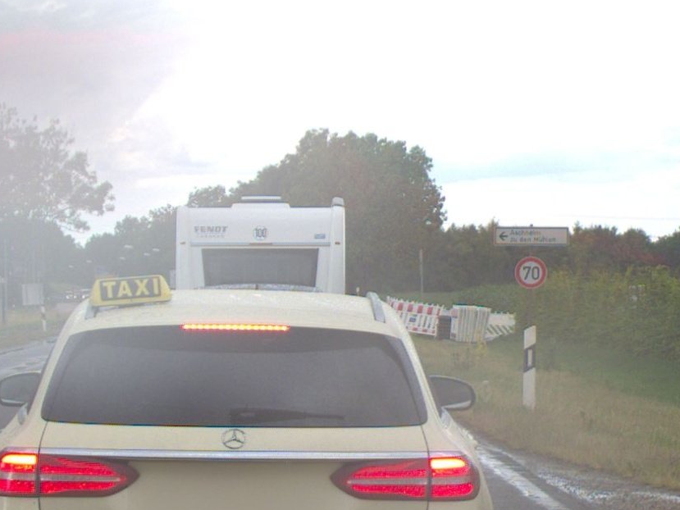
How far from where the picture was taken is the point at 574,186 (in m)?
52.9

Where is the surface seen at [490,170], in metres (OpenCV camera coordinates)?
(2.85, -1.60, 53.69)

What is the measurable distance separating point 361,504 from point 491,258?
145 ft

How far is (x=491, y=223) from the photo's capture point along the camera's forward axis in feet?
175

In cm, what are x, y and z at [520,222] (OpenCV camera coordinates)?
(338, -61, 5291)

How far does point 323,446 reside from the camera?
9.05m

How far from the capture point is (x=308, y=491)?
899cm

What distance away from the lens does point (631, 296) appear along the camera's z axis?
62.8 metres

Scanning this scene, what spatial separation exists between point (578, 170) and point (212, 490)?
4424 centimetres

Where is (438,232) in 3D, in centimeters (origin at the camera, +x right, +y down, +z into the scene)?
(186, -42, 5312)

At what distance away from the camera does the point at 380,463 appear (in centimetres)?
905

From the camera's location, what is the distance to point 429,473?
29.4 ft

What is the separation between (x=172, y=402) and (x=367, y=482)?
680 millimetres

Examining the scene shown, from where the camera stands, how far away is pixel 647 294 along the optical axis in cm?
6037

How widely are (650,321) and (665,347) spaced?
3.91 meters

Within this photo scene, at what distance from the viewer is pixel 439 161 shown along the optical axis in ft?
175
